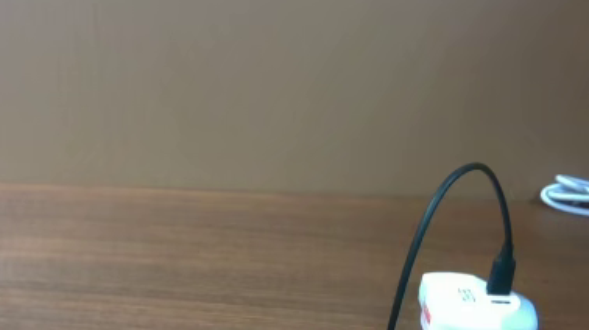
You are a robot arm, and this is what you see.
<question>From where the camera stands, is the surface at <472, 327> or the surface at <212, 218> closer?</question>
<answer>the surface at <472, 327></answer>
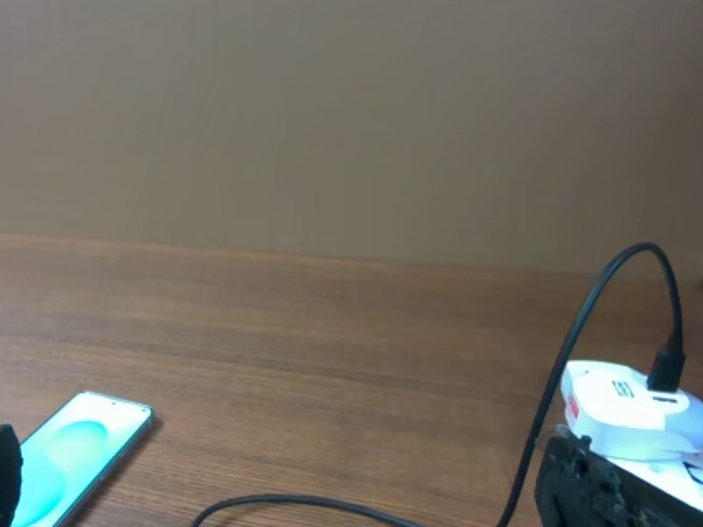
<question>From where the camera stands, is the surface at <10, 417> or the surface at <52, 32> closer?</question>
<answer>the surface at <10, 417></answer>
